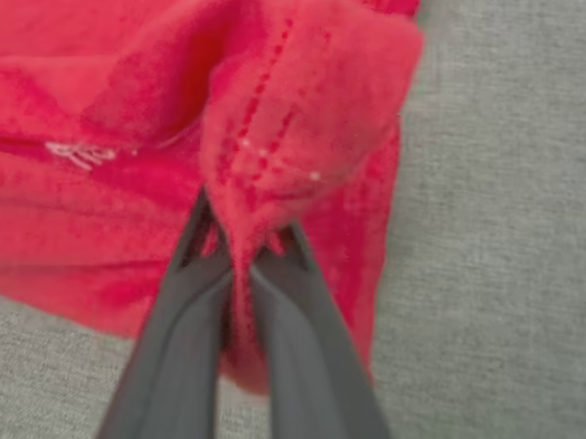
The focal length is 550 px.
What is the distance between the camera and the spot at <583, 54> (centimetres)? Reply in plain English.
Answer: Measured from the camera, the spot at <583, 54> is 19.7 cm away.
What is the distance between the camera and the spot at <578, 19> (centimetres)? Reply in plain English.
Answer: Measured from the camera, the spot at <578, 19> is 20.3 cm away.
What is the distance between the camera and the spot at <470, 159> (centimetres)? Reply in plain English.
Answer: Measured from the camera, the spot at <470, 159> is 18.4 cm away.
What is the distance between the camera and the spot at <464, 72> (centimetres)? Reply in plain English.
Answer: Measured from the camera, the spot at <464, 72> is 19.6 cm away.
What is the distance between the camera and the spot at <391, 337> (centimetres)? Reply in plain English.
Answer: Measured from the camera, the spot at <391, 337> is 16.8 cm away.
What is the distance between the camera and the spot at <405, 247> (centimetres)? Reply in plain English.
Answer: Measured from the camera, the spot at <405, 247> is 17.5 cm away.
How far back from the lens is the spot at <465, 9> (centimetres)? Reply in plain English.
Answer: The scene depth at the spot at <465, 9> is 20.7 cm.
